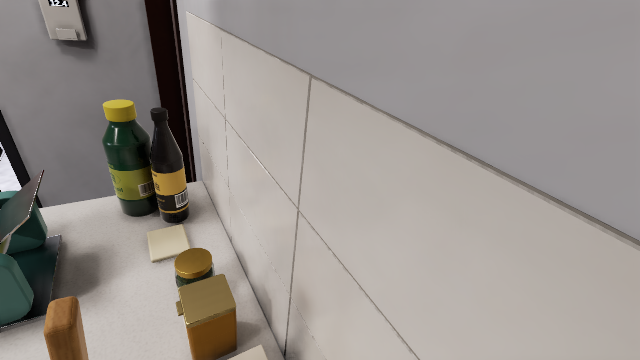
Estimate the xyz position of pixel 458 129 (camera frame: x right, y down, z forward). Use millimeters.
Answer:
(73, -26, 160)

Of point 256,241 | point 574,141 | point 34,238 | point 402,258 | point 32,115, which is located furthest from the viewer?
point 32,115

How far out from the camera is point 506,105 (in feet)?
0.451

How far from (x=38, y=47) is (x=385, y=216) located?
1.969 m

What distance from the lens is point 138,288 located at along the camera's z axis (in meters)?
0.590

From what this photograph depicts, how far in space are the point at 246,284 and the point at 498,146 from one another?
58.3 cm

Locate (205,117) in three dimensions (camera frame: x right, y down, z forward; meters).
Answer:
(-0.271, -0.148, 0.725)

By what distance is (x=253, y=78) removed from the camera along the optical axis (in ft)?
1.322

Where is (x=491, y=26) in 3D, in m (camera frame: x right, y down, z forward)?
(0.077, -0.069, 0.137)

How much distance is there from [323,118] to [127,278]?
569 mm

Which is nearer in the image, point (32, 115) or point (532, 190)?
point (532, 190)

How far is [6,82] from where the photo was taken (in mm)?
1460

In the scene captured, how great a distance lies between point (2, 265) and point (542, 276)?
0.656m

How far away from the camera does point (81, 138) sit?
5.660ft

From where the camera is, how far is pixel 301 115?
305mm

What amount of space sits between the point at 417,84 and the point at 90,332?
63.1cm

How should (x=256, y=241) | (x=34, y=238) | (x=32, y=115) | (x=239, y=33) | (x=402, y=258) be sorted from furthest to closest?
(x=32, y=115) > (x=34, y=238) > (x=256, y=241) > (x=239, y=33) > (x=402, y=258)

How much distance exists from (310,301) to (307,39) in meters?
0.289

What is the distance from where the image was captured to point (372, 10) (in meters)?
0.198

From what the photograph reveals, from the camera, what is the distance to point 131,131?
2.202 ft

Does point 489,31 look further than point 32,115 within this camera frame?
No

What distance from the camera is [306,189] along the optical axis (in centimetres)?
32.5

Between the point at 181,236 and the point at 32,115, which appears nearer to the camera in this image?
the point at 181,236
